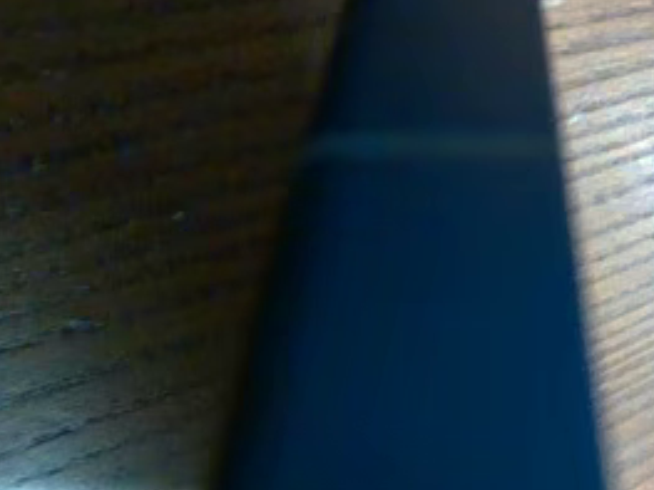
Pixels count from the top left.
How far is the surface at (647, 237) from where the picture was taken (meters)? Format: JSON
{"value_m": 0.118}
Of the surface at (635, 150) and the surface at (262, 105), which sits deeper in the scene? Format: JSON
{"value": "surface at (635, 150)"}
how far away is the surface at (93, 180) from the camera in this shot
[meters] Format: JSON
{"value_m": 0.070}
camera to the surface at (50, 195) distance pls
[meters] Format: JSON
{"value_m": 0.069}
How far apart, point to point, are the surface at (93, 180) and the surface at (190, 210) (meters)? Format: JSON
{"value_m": 0.009}
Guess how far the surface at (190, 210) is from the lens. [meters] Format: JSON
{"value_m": 0.076}
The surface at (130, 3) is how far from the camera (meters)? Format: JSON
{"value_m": 0.064}
